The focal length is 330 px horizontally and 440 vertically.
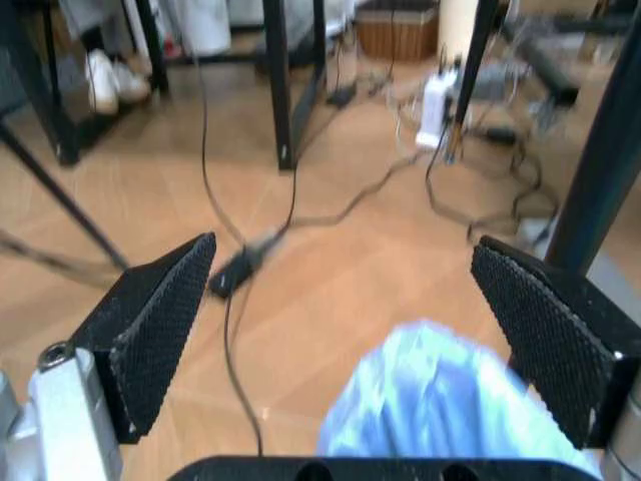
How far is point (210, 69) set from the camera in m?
1.962

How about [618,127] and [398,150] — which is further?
[398,150]

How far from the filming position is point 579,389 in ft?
0.234

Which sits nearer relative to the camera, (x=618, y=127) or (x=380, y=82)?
(x=618, y=127)

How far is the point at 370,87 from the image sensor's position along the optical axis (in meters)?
1.560

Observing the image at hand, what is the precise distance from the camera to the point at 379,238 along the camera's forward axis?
83.4cm

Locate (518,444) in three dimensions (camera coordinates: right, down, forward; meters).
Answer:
(0.147, 0.112, 0.240)

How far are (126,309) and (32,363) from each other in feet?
2.652

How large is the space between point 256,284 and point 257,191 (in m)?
0.330

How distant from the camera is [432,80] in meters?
1.091

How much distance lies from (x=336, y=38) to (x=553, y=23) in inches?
47.57

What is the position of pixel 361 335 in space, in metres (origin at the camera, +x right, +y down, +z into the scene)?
(0.081, 0.138, 0.648)

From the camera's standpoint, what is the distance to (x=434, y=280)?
73.2cm

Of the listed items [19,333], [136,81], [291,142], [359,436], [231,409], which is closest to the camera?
[359,436]

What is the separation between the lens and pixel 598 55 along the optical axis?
157.9 centimetres

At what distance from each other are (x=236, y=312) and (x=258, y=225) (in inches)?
9.78

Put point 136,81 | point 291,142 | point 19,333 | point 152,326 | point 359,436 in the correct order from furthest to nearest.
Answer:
point 136,81, point 291,142, point 19,333, point 359,436, point 152,326

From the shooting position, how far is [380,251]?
80.3 cm

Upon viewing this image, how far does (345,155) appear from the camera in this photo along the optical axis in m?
1.134

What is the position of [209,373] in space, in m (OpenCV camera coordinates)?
(-0.212, 0.186, 0.614)

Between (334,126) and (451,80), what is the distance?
0.578m

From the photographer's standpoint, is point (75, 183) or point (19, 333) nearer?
point (19, 333)

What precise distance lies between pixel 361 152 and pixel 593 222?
2.837 ft
